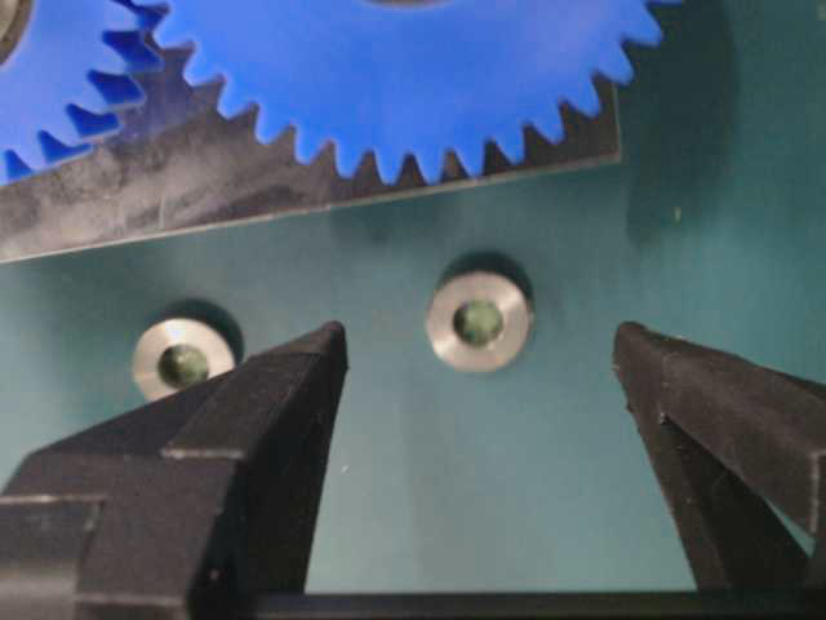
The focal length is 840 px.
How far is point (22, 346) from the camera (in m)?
0.208
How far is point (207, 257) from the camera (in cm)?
20.0
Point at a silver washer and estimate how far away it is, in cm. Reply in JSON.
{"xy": [480, 320], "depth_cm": 20.5}
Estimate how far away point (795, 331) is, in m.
0.205
